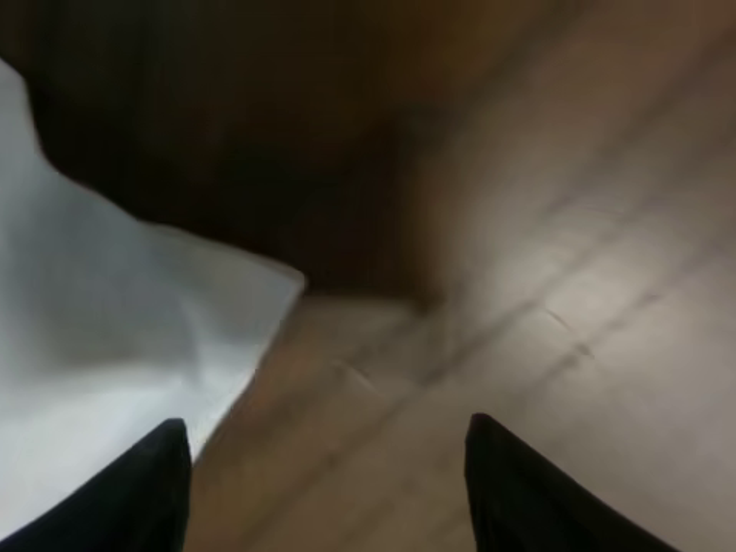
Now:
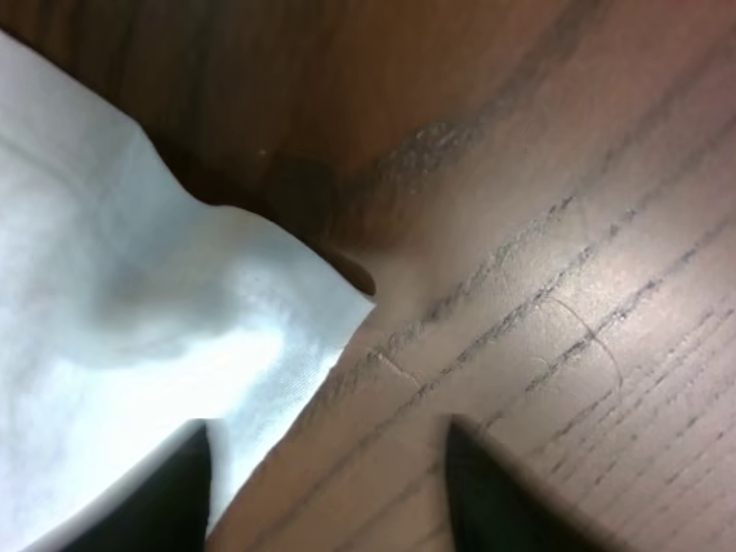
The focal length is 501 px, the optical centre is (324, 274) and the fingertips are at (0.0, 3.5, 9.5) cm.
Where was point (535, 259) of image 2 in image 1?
[526, 266]
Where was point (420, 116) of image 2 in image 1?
[397, 99]
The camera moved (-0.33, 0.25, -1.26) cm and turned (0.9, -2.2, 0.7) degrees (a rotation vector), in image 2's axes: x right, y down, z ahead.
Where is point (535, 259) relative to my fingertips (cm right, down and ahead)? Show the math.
Same point in image 1: (526, 266)
Lens distortion: small, but the point shifts too little to triangulate reliably
Estimated depth ≈ 10.5 cm
Right of the camera = (x - centre x) * depth / focal length = (535 - 324) * 10.5 / 501 = 4.4 cm
Down from the camera = (y - centre y) * depth / focal length = (259 - 274) * 10.5 / 501 = -0.3 cm
From the fingertips = (right, down, depth) - fingertips = (4.4, -0.3, 10.5) - (0.0, 3.5, 9.5) = (4.4, -3.8, 1.0) cm
Would closing now pinch that exact spot? no
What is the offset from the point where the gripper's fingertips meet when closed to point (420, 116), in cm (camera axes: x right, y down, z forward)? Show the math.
Same point in image 1: (397, 99)
Lens distortion: small
With the camera's turn undone = (397, 99) rotated by (-0.9, 2.2, -0.7) degrees = (414, 106)
Disparity in y = 106 - 116 = -10 px
Pixels from centre = 106 - 274 = -168 px
Depth = (focal length * move down - pixels from centre * move ahead) / disparity = (501 * 0.25 - (-168) * (-1.26)) / (-10) = (125.25 - 211.68) / (-10) = -86.43 / (-10) = 8.6 cm
Right of the camera = (x - centre x) * depth / focal length = (420 - 324) * 8.6 / 501 = 1.6 cm
Down from the camera = (y - centre y) * depth / focal length = (116 - 274) * 8.6 / 501 = -2.7 cm
From the fingertips = (right, down, depth) - fingertips = (1.6, -2.7, 8.6) - (0.0, 3.5, 9.5) = (1.6, -6.2, -0.9) cm
Would closing now pinch that exact spot? no
